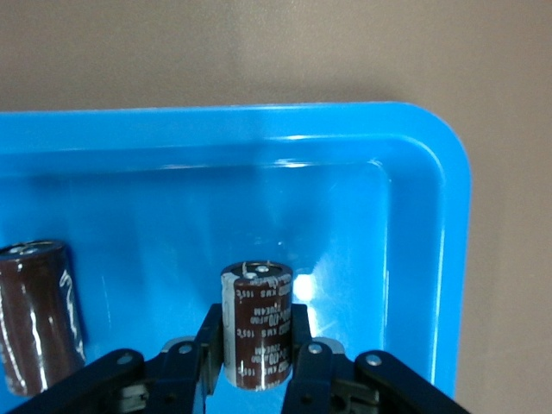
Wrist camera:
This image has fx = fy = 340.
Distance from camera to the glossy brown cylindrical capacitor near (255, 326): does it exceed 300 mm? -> no
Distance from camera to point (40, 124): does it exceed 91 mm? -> yes
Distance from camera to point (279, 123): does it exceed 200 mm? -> no
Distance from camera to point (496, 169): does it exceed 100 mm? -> yes
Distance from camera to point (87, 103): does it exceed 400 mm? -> no
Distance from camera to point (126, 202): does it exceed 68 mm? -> yes
